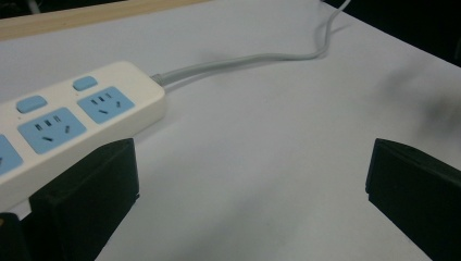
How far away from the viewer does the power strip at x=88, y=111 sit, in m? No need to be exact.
0.19
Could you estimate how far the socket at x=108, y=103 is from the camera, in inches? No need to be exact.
8
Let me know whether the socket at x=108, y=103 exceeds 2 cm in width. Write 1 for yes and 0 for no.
1
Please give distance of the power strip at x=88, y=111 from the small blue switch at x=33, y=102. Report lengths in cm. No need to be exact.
4
